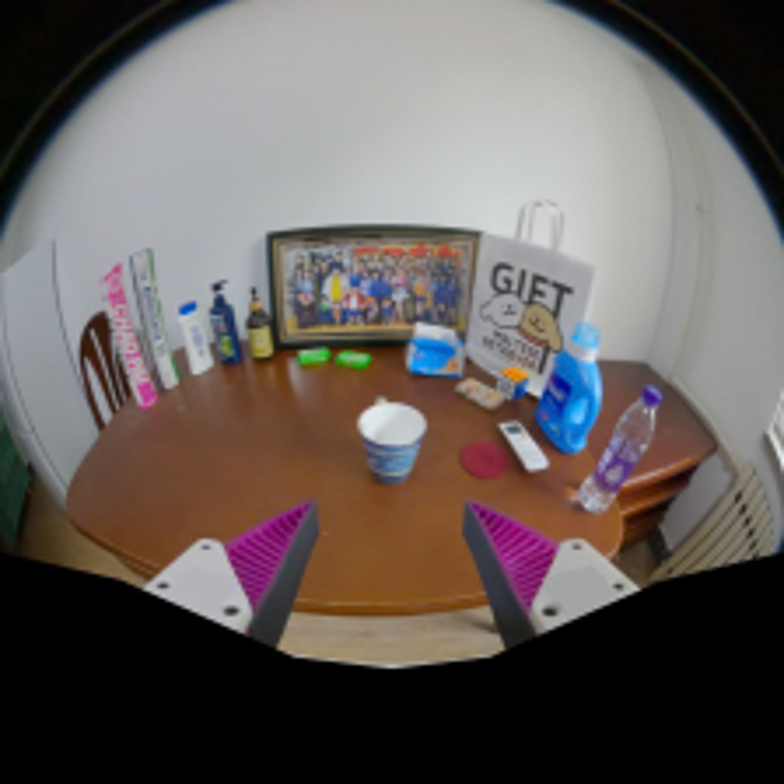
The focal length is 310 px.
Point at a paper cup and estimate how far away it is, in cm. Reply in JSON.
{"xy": [397, 421], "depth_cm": 48.3}
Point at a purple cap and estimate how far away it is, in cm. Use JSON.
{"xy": [652, 397], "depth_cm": 29.6}
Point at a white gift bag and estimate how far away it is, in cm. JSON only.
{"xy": [530, 299], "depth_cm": 61.3}
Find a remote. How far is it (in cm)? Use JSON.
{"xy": [530, 453], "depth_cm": 51.1}
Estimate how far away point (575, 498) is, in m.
0.434
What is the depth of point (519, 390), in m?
0.672
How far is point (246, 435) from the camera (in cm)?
55.6
